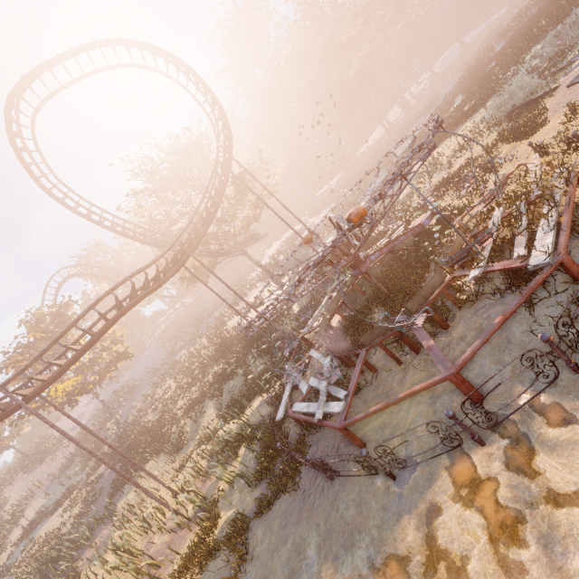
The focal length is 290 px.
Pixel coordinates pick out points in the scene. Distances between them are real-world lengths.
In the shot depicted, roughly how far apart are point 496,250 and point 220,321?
34.9m

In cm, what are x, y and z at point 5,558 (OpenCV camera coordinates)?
(-2673, 2536, 2728)

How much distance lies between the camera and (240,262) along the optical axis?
7800 centimetres

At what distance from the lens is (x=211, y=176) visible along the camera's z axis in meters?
19.7

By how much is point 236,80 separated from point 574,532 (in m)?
79.9

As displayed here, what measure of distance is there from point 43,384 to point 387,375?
49.5 feet

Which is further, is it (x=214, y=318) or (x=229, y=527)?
(x=214, y=318)

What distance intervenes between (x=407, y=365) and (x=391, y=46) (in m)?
90.5

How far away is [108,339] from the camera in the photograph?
104ft

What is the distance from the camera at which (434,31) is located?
72.1m

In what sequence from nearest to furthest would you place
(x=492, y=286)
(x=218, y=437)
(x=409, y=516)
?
(x=409, y=516)
(x=492, y=286)
(x=218, y=437)

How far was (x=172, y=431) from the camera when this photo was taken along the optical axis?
24.0 meters

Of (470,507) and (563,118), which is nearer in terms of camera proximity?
(470,507)

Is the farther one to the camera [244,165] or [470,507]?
[244,165]

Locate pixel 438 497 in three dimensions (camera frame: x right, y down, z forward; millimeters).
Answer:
(2685, 3746, 5223)

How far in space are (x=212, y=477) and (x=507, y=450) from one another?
1379 centimetres

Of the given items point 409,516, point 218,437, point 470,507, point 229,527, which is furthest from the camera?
point 218,437

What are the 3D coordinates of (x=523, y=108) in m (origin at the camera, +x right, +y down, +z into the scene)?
(12.45, -9.66, 15.41)

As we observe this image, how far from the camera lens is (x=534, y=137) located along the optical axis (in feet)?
39.0

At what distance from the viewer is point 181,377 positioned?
113ft

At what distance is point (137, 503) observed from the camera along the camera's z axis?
63.8 ft

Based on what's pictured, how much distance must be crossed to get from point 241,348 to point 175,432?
8.08 m

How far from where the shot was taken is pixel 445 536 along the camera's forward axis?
15.4 ft
